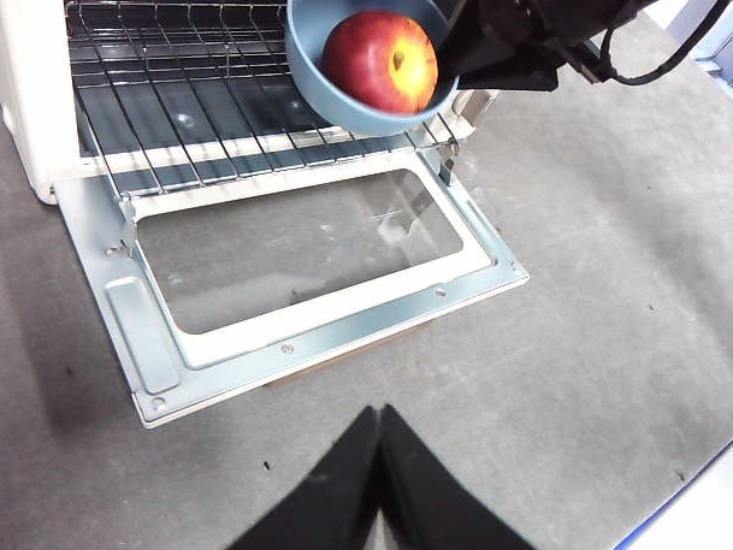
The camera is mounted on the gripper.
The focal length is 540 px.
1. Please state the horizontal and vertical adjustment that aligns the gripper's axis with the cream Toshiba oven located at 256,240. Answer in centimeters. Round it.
9 cm left and 4 cm down
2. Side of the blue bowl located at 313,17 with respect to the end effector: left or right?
left
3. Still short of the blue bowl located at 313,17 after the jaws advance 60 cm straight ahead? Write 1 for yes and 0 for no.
0
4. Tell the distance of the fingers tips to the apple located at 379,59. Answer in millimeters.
276 mm
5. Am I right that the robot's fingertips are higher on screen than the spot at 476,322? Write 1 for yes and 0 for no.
0
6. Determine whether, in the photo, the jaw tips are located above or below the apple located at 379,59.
below
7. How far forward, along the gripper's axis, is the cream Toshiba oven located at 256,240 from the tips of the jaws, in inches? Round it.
11 in
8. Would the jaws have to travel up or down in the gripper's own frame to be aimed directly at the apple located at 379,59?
up
